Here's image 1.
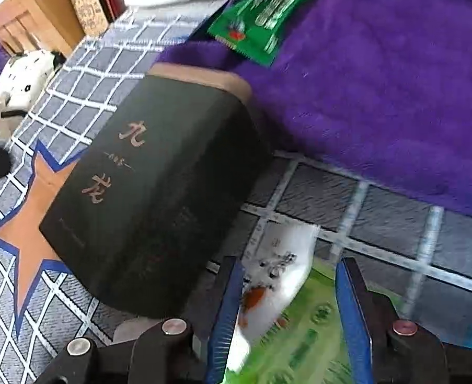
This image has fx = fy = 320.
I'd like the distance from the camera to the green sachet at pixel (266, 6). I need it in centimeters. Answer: Close to 23.4 cm.
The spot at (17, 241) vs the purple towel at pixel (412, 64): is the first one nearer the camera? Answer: No.
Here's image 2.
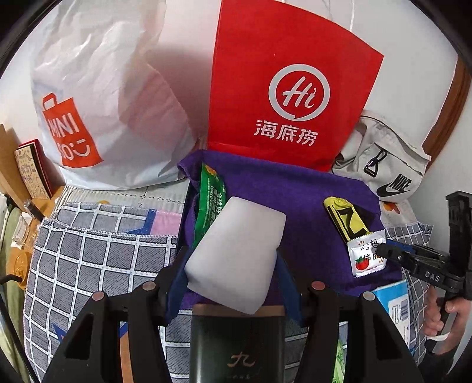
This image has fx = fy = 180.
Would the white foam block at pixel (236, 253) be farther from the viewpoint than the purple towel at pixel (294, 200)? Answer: No.
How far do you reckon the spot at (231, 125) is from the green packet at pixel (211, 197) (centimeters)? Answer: ~10.7 cm
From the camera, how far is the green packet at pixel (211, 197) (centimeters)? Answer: Its depth is about 22.3 cm.
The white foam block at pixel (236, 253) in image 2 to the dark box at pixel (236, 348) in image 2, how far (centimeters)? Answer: Just about 8.0 cm.
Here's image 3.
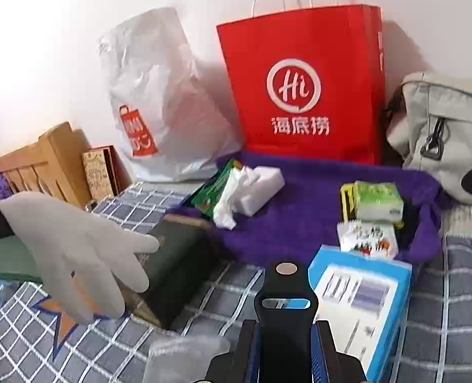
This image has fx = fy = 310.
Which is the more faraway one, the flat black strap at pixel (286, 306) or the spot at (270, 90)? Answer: I'd go with the spot at (270, 90).
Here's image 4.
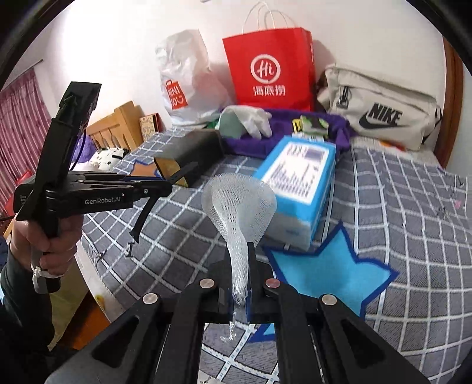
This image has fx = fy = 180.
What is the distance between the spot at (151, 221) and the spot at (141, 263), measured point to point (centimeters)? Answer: I get 7.7 cm.
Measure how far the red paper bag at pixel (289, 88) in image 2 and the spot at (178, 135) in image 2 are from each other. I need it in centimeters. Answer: Roughly 15.9 cm.
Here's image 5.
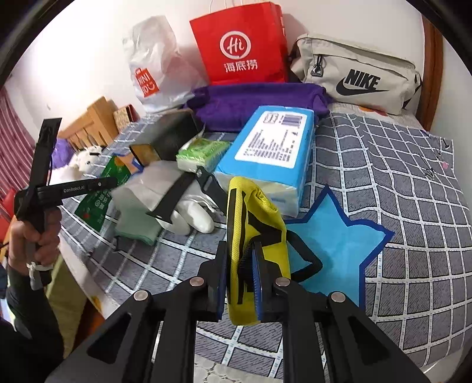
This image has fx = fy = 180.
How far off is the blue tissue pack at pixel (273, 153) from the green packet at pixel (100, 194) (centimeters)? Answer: Estimated: 26.2 cm.
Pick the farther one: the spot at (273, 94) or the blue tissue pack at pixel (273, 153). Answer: The spot at (273, 94) is farther.
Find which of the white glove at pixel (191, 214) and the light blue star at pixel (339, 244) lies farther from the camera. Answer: The white glove is the farther one.
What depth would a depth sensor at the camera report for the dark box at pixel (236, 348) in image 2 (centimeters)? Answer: The camera is 10.8 cm from the dark box at pixel (236, 348) in image 2.
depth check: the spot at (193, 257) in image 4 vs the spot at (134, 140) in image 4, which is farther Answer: The spot at (134, 140) in image 4 is the more distant one.
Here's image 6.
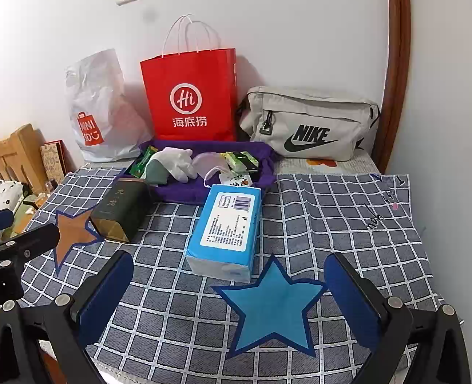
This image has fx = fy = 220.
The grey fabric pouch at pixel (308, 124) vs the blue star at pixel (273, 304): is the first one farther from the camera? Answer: Yes.
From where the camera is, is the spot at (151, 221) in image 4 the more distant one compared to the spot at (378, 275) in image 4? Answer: Yes.
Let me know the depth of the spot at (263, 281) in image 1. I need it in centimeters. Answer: Roughly 12.0 cm from the viewpoint.
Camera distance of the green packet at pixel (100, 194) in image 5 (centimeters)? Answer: Depth: 22.4 cm.
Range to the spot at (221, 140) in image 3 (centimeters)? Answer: Approximately 56.3 cm.
